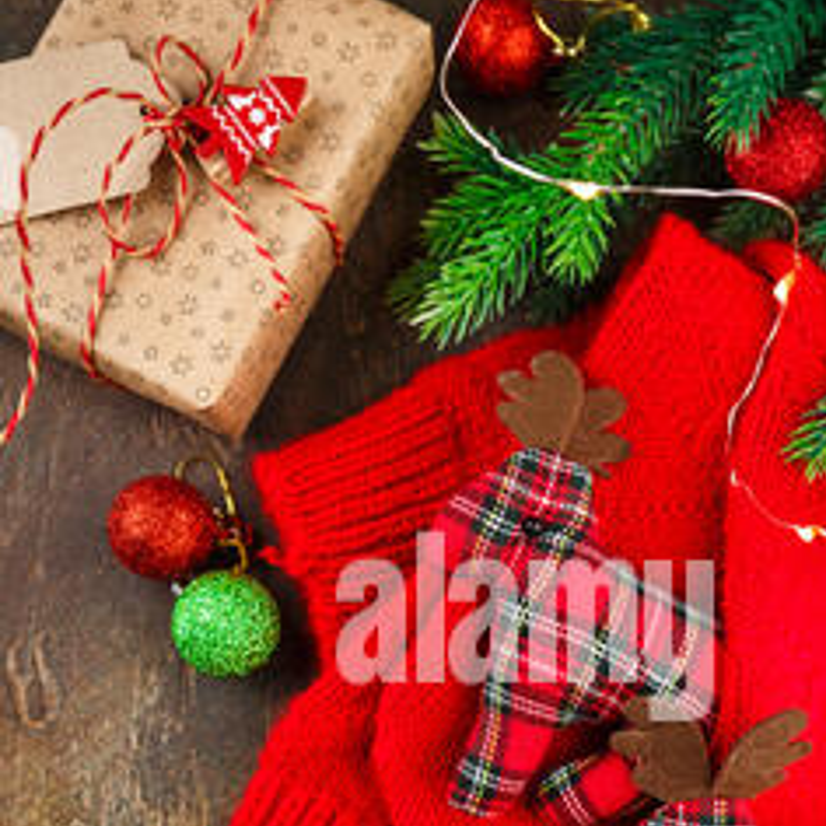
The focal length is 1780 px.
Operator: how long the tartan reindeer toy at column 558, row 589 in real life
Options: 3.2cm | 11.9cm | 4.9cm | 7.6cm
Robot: 11.9cm
